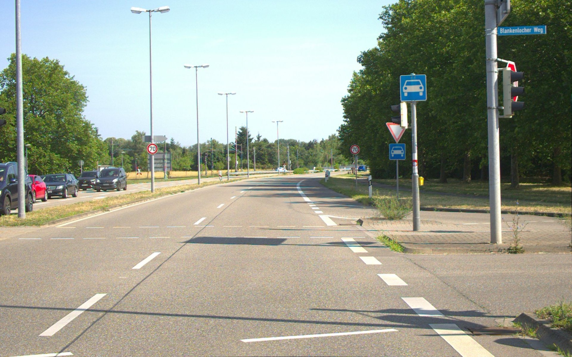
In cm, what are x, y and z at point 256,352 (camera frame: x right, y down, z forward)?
(-23, 146, 844)

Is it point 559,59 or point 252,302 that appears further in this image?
point 559,59

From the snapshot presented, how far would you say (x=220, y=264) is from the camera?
15709mm

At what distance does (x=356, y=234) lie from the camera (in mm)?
22855

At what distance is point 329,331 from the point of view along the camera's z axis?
9.45 meters

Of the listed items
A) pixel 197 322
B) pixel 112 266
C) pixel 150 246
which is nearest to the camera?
pixel 197 322

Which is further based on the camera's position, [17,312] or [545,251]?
[545,251]

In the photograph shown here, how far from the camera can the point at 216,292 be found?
12.3 metres

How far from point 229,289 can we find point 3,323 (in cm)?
336

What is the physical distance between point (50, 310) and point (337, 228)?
15.0 meters

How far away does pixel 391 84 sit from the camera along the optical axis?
3027 inches

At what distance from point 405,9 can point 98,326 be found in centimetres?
7233

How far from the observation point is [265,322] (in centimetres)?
994

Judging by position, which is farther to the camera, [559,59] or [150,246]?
[559,59]

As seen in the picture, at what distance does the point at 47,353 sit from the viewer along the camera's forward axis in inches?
327

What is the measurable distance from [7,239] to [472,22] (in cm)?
3872

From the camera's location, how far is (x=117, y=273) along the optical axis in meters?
14.5

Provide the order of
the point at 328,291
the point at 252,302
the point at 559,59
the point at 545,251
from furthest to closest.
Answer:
the point at 559,59 > the point at 545,251 > the point at 328,291 > the point at 252,302

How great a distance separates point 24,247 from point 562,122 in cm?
3512

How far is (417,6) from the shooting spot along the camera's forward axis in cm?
7909

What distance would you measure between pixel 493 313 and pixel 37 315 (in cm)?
467

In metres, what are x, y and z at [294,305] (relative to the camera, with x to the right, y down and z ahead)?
(0.11, 1.42, 11.20)

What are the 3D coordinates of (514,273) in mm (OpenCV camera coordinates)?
(3224, 1374, 14303)
